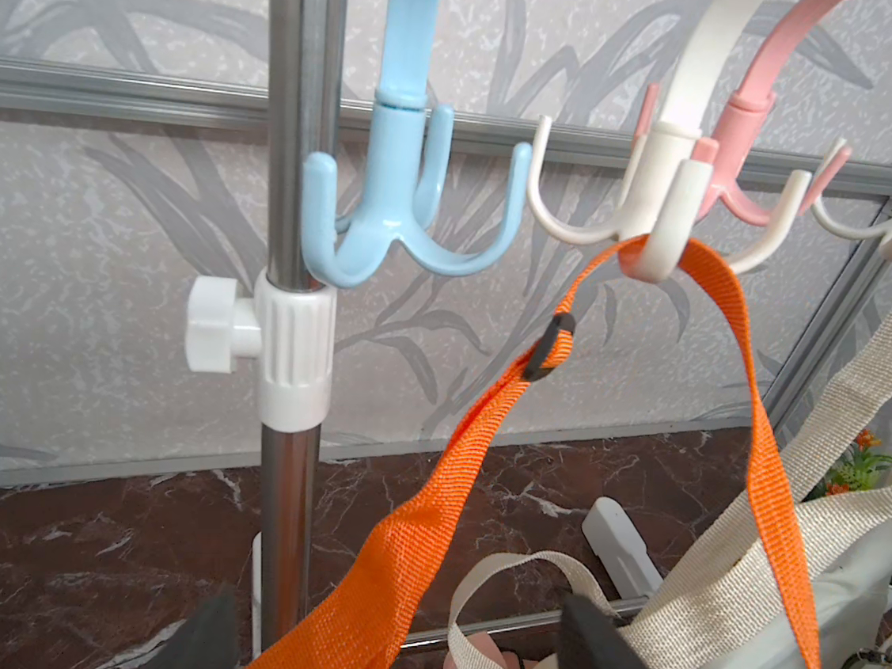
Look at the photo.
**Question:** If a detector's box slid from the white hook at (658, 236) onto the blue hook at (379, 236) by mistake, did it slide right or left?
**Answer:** left

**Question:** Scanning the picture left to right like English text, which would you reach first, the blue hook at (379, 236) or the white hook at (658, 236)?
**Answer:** the blue hook

